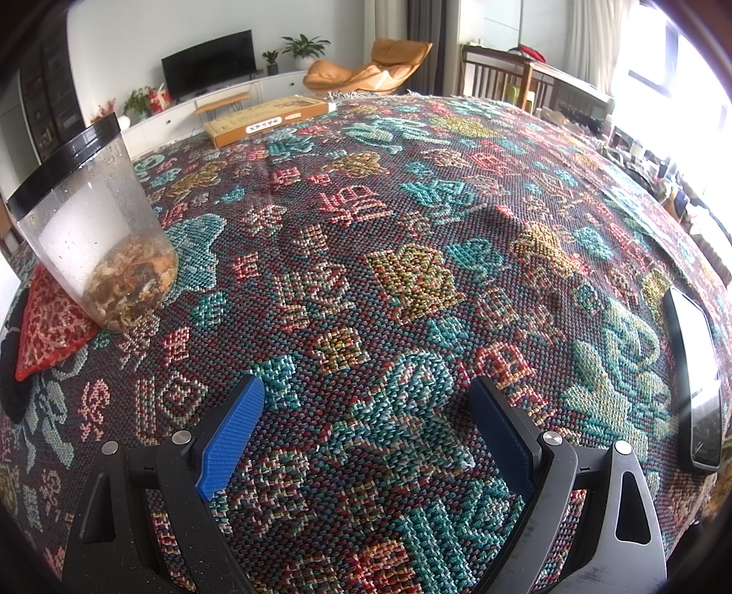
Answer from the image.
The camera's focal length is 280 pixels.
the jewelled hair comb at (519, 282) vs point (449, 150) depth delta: not in view
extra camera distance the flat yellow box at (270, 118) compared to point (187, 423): 8.6 inches
